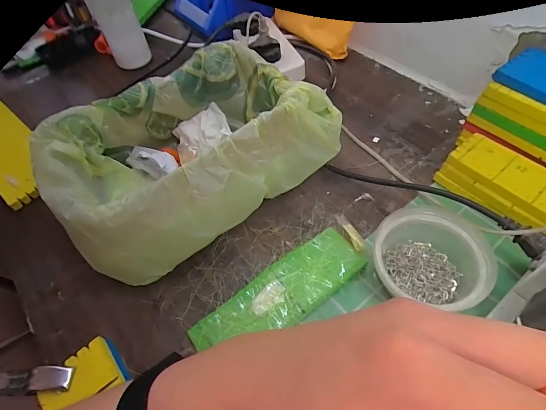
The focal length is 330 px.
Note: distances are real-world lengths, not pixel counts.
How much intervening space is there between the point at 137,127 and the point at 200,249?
15.2 centimetres

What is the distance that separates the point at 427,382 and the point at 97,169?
0.356 m

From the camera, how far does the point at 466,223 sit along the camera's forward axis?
1.001 feet

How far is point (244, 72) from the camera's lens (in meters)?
0.402

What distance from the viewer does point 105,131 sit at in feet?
1.140

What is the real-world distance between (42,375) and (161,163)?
0.705 ft

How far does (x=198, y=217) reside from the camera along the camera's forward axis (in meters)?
0.321

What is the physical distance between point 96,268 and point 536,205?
443 millimetres

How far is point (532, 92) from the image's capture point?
0.348 m

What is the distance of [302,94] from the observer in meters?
0.349

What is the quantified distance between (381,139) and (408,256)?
0.184m

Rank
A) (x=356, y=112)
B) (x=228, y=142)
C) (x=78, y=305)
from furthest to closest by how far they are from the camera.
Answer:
(x=356, y=112) > (x=78, y=305) > (x=228, y=142)

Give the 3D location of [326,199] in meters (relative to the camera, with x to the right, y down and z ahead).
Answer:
(0.064, -0.006, 0.398)

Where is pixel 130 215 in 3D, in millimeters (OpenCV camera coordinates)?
(-121, 9, 282)

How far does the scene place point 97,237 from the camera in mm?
290

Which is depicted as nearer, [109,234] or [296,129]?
[109,234]

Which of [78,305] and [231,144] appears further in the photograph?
[78,305]

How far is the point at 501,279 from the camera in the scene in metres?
0.328

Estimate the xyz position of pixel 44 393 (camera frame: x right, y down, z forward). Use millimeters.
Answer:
(-186, 153, 269)

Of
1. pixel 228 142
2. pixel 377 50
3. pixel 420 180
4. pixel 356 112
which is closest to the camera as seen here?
pixel 228 142

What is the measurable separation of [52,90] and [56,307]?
42.8 cm

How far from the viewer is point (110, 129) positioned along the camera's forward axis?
1.151 ft

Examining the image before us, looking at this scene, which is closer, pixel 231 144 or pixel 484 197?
pixel 231 144
